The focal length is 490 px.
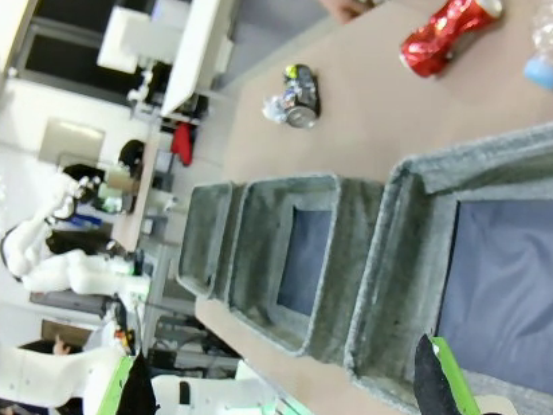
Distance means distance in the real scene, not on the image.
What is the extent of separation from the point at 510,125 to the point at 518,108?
0.062 ft

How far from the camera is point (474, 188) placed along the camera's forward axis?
441 millimetres

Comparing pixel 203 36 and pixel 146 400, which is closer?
pixel 146 400

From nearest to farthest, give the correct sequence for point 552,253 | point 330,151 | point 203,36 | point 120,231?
point 552,253
point 330,151
point 203,36
point 120,231

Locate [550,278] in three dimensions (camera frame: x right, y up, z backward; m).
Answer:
(0.219, -0.054, -0.346)

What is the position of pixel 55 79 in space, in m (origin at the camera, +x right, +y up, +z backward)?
(-2.636, 1.556, -5.343)

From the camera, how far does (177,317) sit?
8.741 feet

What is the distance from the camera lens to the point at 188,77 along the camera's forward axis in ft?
7.228

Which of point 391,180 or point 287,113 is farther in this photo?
point 287,113

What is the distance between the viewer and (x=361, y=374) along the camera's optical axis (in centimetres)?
43.5

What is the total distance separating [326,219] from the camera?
0.695 meters

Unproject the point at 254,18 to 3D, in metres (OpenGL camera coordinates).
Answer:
(-0.188, 1.655, -4.064)

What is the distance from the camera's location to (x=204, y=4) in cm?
231.0

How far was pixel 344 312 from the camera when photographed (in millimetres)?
545

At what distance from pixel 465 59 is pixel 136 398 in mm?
502

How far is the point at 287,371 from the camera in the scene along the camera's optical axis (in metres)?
0.708

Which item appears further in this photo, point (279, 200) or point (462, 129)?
point (279, 200)

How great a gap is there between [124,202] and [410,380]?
8.390ft

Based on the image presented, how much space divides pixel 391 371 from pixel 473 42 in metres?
0.364

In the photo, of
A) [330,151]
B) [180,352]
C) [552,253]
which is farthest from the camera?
[180,352]

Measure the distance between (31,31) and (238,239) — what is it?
5.480m

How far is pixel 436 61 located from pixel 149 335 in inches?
84.48

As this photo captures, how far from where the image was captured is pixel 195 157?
4.966 m
